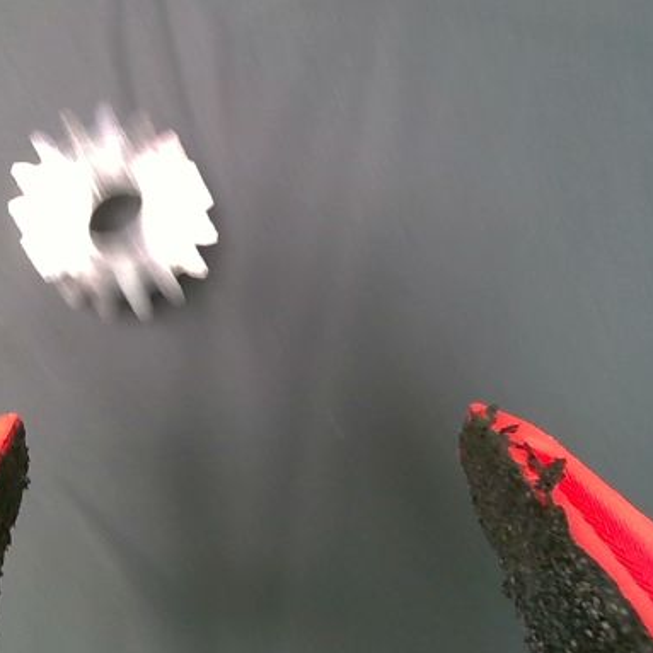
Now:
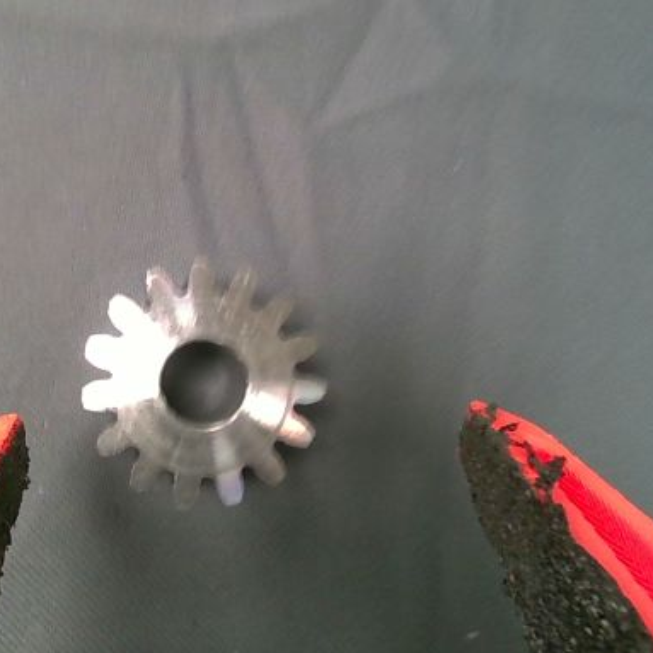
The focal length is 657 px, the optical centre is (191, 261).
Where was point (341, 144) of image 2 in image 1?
[249, 38]
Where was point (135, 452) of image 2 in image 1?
[70, 279]
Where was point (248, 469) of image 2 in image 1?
[164, 301]
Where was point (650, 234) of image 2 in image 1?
[513, 119]
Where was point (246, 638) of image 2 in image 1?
[159, 426]
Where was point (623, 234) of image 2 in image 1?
[489, 119]
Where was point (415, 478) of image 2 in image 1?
[299, 311]
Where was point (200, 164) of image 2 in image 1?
[128, 54]
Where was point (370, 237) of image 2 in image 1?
[270, 117]
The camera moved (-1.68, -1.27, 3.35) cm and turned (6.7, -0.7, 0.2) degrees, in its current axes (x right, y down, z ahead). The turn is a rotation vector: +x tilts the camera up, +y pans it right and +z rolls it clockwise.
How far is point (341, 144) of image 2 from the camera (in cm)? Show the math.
Same point in image 1: (249, 38)
Lens distortion: small
Corrected for the turn = (249, 38) rotated by (-6.7, 0.7, -0.2) degrees = (255, 120)
Shift in x = 255 - 341 = -86 px
Pixels from centre = 255 - 191 = 64 px
Depth = (focal length · move right - pixels from centre · move ahead) / shift = (657 · (-1.68) - 64 · 3.35) / (-86) = (-1103.76 - 214.4) / (-86) = -1318.16 / (-86) = 15.3 cm
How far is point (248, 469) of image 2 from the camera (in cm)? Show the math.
Same point in image 1: (164, 301)
Lens distortion: small
Corrected for the turn = (164, 301) rotated by (-6.7, 0.7, -0.2) degrees = (172, 379)
Shift in y = 379 - 469 = -90 px
Pixels from centre = 379 - 261 = 118 px
Depth = (focal length · move down - pixels from centre · move ahead) / shift = (657 · (-1.27) - 118 · 3.35) / (-90) = (-834.39 - 395.3) / (-90) = -1229.69 / (-90) = 13.7 cm
